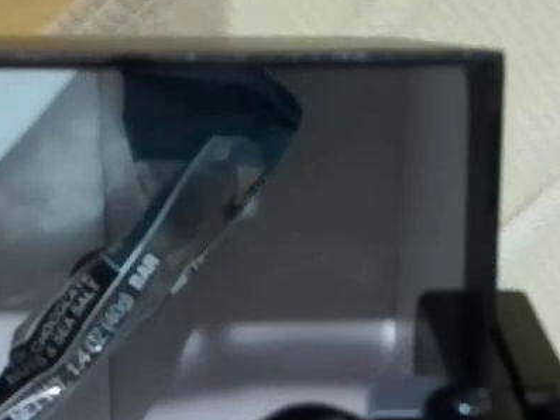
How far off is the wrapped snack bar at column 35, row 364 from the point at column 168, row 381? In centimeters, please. It's about 6.7 centimeters.
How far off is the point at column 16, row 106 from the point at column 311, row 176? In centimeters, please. It's about 7.3 centimeters.
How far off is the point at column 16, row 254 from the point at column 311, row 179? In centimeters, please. It's about 7.5 centimeters.
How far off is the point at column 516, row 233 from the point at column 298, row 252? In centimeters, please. It's about 20.0 centimeters.
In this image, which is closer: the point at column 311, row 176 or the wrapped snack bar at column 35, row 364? The wrapped snack bar at column 35, row 364 is nearer.
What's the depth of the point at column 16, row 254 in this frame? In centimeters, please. Close to 25.6 centimeters.
